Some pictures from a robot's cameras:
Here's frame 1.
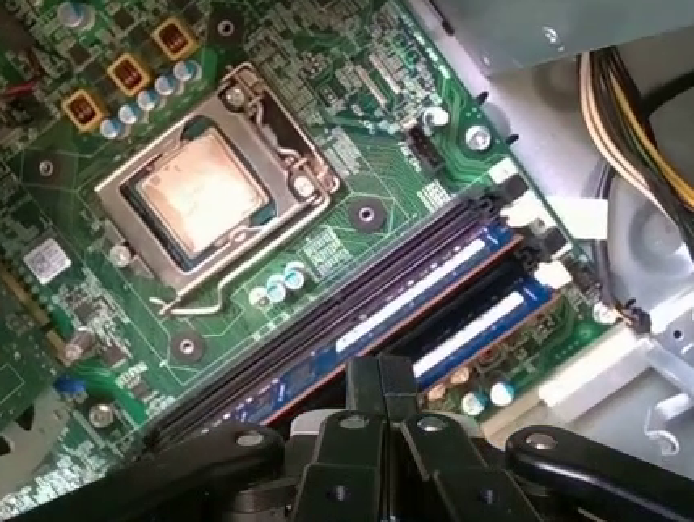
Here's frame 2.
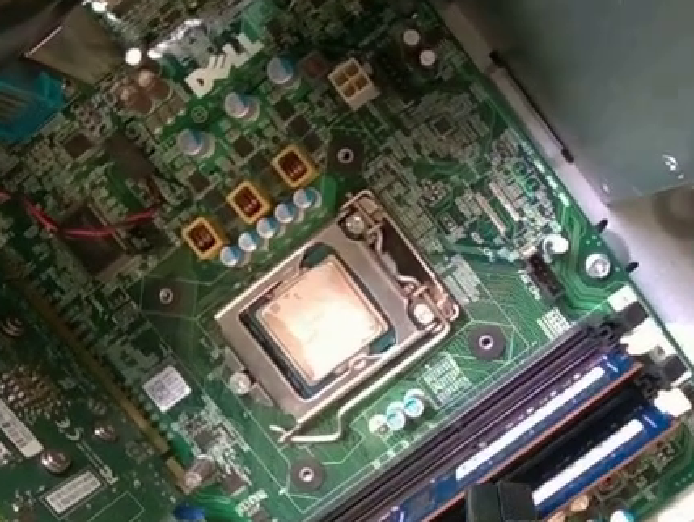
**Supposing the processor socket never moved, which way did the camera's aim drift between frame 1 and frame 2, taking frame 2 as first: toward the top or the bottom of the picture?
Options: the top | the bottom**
the bottom

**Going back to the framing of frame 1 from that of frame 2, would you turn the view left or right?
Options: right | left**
right

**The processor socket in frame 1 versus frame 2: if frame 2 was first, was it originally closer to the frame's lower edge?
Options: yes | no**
yes

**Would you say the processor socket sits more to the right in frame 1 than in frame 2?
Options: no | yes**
no

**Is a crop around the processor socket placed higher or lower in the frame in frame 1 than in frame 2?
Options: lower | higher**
higher

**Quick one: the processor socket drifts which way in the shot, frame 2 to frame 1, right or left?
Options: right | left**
left

